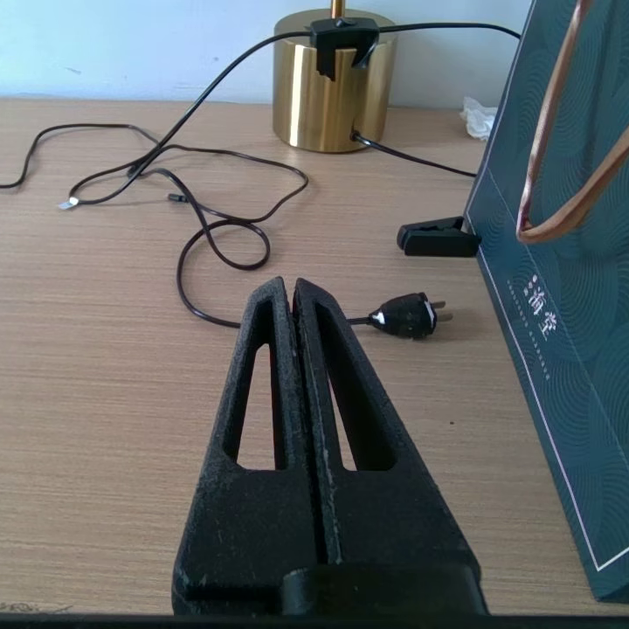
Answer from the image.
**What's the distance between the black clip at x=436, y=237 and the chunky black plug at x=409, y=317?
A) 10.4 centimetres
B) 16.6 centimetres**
A

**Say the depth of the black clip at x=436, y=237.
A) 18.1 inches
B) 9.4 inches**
A

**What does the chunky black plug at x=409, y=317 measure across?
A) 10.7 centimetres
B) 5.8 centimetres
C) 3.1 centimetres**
C

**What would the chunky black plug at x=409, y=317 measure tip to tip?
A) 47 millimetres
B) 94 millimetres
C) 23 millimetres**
A

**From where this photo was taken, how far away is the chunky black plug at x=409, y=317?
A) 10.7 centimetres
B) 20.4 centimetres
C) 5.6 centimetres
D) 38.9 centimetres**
D

